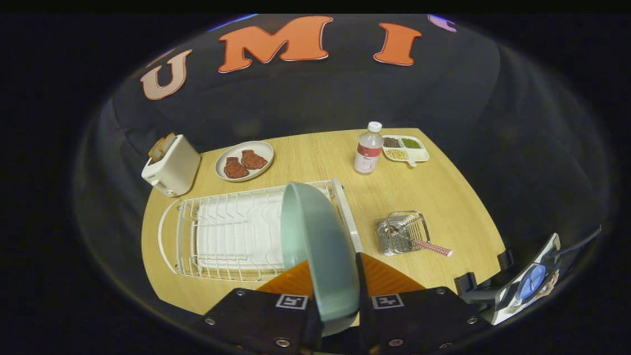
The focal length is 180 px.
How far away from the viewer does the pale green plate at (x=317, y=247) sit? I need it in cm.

9.3 centimetres

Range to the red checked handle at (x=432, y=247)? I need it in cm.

25.7 centimetres

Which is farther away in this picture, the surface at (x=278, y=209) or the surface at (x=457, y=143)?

The surface at (x=457, y=143)

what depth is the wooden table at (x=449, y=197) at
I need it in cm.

42.5 centimetres

